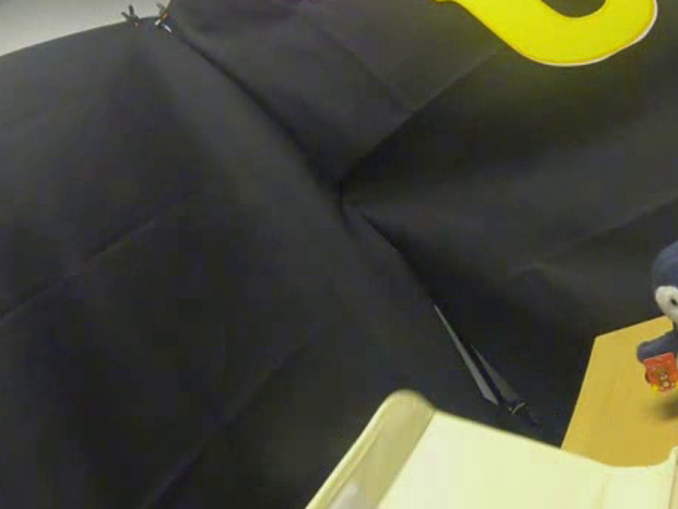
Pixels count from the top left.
- Distance of the wooden table near (614, 417) from the lens? I need it in inches. Reply in plain English.
- The camera sees the wooden table near (614, 417) at a depth of 22.6 inches.
- The point at (190, 484) and the point at (97, 205): which of them is farther from the lens? Reply in plain English.
- Of the point at (190, 484) and the point at (97, 205), the one sitting further away is the point at (97, 205).
- Checking: how far is the point at (150, 325) from my camera right now? I need it in inches. Reply in plain English.
- The depth at the point at (150, 325) is 27.7 inches.
- Would you say the point at (446, 128) lies more than 70 inches from where the camera is?
- no
- Between the point at (389, 272) and the point at (90, 246), which is nearer the lens? Reply in plain English.
- Looking at the point at (90, 246) and the point at (389, 272), what sits nearer the lens is the point at (90, 246).
- How far does the point at (206, 287) lie from the point of view of this shot? I need it in inches. Reply in plain English.
- The range from the camera to the point at (206, 287) is 31.0 inches.
